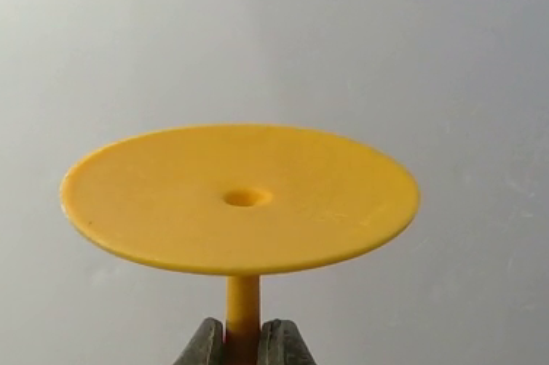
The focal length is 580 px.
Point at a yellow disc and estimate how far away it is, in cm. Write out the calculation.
Location: (211, 198)
Opposite edges: (61, 200), (418, 200)
Span in pixels = 418 - 61 = 357 px
True span ≈ 7.3 cm
Depth = focal length * true span / span in pixels = 580 * 7.3 / 357 = 11.9 cm
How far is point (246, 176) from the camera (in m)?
0.130
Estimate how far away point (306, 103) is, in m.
0.548
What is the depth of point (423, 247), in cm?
55.6
